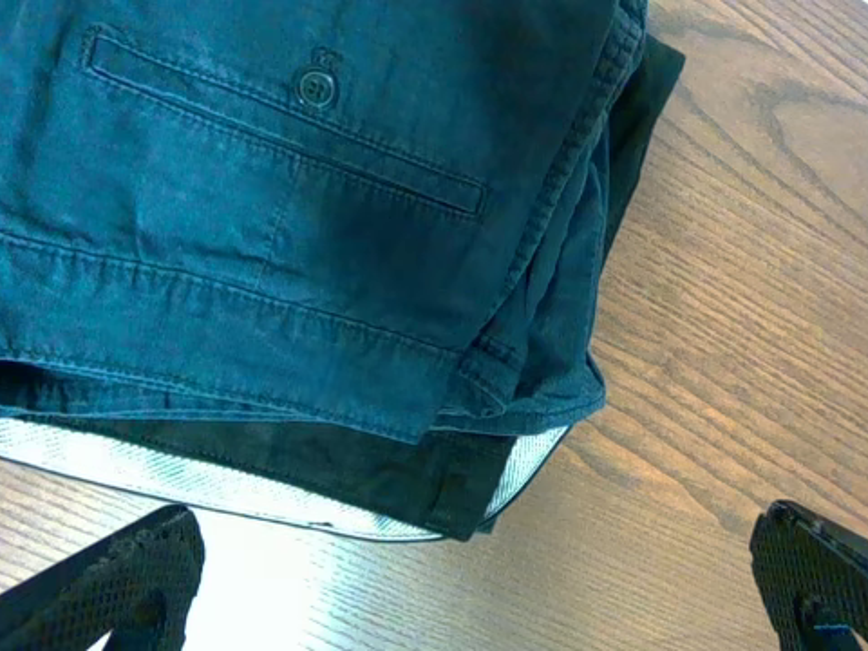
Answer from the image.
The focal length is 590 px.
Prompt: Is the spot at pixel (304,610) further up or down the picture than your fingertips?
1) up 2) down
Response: 2

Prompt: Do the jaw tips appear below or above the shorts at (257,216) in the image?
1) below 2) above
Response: 1

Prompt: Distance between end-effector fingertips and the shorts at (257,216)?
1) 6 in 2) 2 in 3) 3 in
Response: 1

